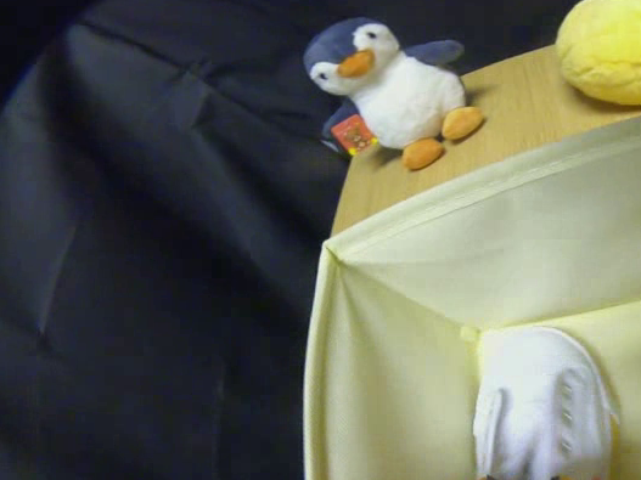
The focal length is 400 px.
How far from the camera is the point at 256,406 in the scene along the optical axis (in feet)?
2.402

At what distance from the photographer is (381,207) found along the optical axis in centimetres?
46.4

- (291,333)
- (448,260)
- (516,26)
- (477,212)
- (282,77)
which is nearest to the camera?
(477,212)

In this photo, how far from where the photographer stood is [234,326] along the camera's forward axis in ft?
2.625

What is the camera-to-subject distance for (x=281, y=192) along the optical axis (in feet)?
2.923

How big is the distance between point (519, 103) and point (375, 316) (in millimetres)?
346

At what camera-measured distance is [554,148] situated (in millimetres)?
117

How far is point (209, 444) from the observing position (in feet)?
2.096

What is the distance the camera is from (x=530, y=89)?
38.6 centimetres

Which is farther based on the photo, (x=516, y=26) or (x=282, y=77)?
(x=282, y=77)

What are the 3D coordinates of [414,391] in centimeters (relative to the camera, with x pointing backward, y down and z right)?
(-17.9, 8.5, 4.2)

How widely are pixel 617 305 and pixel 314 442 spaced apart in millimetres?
195

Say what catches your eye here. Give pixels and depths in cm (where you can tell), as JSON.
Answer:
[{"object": "penguin toy", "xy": [394, 89], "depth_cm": 39.0}, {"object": "yellow cushion", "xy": [640, 48], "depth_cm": 20.7}, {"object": "white shoe", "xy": [538, 417]}]

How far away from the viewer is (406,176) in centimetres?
45.4

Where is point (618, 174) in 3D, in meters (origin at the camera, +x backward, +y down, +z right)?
(-0.113, -0.033, 0.101)

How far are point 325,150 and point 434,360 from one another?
75.6cm

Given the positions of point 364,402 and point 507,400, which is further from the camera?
point 507,400

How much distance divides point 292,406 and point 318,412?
707mm
